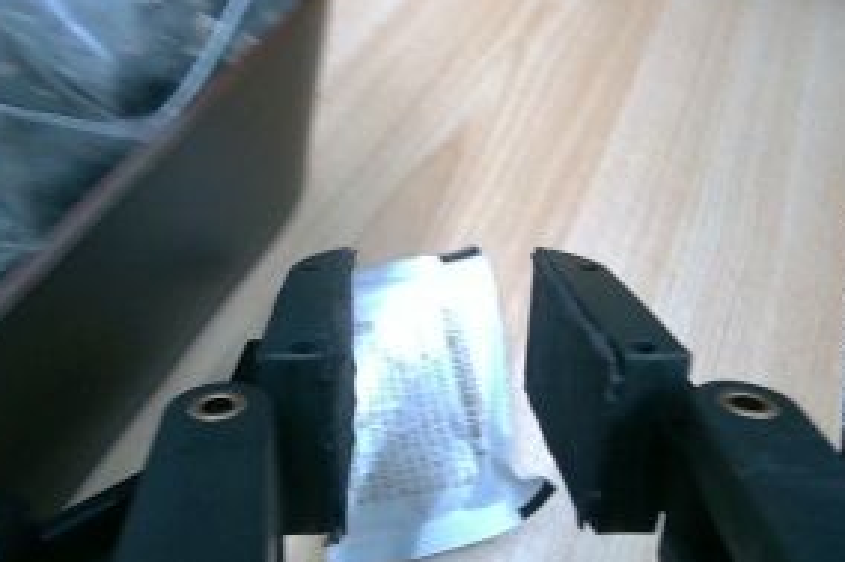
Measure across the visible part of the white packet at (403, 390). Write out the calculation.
True size ≈ 6.5 cm
Edge pixels: (371, 272), (446, 547)
Size in the image = √((446 - 371)² + (547 - 272)²) = 285 px
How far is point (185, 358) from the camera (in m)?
0.138
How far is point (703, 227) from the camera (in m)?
0.187
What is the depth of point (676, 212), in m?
0.188
